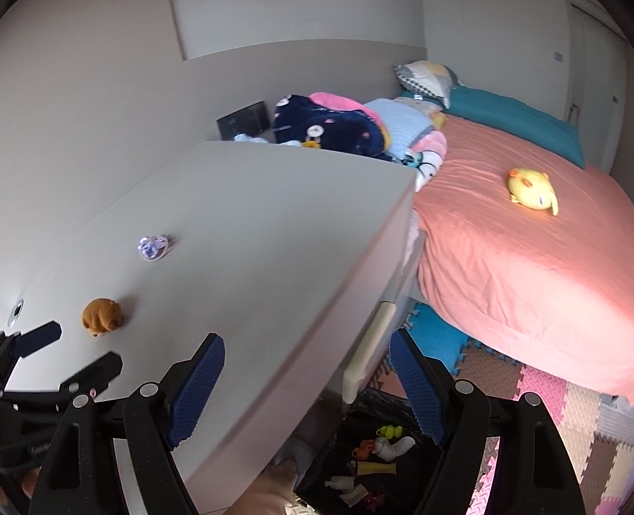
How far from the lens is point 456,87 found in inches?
53.59

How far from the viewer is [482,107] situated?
49.03 inches

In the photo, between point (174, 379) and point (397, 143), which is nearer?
point (174, 379)

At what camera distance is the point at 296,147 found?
1.411 feet

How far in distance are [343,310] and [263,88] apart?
682 mm

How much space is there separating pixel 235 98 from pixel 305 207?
493 millimetres

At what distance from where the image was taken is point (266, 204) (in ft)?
1.016

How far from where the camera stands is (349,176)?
337mm

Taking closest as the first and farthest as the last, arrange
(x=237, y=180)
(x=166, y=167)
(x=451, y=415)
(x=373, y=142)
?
(x=451, y=415) → (x=237, y=180) → (x=166, y=167) → (x=373, y=142)

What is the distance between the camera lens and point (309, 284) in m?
0.219

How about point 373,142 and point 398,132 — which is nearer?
point 373,142

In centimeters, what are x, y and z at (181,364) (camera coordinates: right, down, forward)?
(-5.2, 4.0, 8.4)

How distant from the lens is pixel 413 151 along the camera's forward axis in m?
0.779

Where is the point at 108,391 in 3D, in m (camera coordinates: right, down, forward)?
(-0.179, 0.114, 0.150)

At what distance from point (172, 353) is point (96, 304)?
10.3 centimetres

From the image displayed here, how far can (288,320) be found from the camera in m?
0.196

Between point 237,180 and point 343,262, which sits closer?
point 343,262

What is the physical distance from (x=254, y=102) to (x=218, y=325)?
655mm

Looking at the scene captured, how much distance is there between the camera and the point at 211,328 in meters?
0.195

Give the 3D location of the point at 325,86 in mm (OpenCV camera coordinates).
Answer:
(37, -647, 845)

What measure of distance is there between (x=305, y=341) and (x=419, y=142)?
2.925ft

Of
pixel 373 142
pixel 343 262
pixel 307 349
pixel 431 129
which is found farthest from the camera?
pixel 431 129

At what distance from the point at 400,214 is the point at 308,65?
29.57 inches
